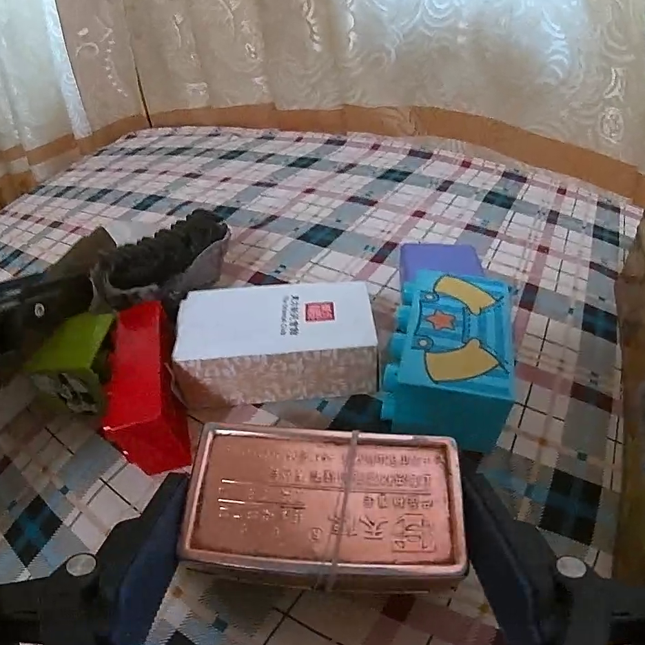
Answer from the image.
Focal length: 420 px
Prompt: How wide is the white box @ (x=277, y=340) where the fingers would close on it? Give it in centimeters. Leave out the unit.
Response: 4.8

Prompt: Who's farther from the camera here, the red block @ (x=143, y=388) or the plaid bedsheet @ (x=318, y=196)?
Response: plaid bedsheet

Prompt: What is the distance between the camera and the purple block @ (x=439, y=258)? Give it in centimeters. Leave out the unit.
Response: 19.3

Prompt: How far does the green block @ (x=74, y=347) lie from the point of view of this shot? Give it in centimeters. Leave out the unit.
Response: 14.8

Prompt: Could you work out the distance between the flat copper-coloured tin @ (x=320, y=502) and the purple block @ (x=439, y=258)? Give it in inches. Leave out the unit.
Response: 5.4

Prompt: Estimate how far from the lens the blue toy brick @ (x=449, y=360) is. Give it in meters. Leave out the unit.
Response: 0.133

